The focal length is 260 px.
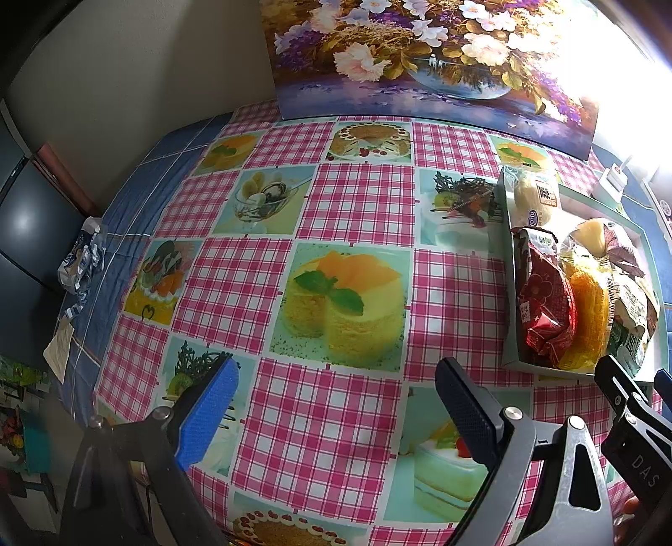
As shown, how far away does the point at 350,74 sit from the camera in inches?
12.14

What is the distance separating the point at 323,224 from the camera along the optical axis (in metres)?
0.271

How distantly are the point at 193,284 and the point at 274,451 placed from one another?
0.658 ft

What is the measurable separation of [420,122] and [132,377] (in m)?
0.549

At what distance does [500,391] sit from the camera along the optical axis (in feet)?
0.560

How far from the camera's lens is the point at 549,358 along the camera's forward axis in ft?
0.469

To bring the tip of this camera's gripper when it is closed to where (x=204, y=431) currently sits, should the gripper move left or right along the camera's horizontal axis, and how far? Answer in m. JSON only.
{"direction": "left", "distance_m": 0.044}

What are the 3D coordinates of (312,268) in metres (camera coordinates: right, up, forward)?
(-0.022, 0.019, 0.250)

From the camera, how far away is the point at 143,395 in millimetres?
216

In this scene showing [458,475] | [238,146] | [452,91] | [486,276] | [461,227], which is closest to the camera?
[458,475]

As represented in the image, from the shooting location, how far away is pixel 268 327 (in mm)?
231

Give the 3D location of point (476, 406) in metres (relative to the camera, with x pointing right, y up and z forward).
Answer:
(0.046, -0.038, 0.068)

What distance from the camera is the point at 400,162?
0.972 feet

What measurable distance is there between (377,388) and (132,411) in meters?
0.281

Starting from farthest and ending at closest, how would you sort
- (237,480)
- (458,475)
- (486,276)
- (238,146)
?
(238,146) > (486,276) > (237,480) > (458,475)

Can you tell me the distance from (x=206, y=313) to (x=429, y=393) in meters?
0.229

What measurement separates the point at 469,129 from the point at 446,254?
26.6 centimetres

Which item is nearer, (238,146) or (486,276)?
(486,276)

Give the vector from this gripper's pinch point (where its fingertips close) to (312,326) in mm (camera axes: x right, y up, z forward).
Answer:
(-20, 2, 94)

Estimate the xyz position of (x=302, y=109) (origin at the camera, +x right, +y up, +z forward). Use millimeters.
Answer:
(-58, 317, 376)

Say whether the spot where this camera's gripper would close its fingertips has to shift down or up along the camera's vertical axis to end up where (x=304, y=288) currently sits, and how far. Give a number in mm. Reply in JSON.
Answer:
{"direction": "up", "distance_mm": 35}

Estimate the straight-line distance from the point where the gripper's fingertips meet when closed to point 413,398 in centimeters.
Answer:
9.8

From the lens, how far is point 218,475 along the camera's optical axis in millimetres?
169

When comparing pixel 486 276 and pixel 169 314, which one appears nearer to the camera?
pixel 486 276

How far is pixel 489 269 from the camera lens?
0.717 ft

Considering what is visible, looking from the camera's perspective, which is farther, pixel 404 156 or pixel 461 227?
pixel 404 156

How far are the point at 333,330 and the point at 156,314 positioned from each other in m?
0.221
